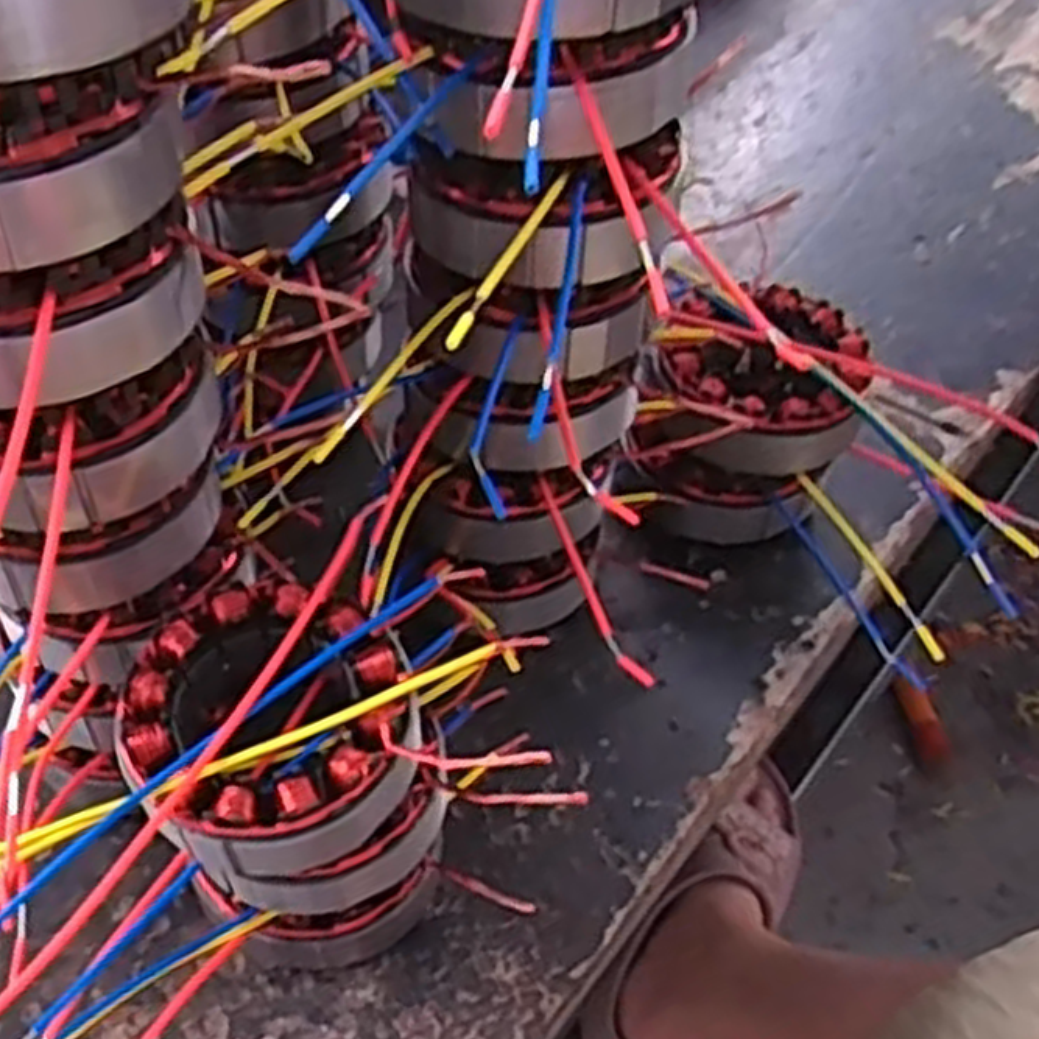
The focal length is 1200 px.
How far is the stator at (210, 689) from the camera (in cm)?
35.9
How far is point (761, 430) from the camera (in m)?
0.47
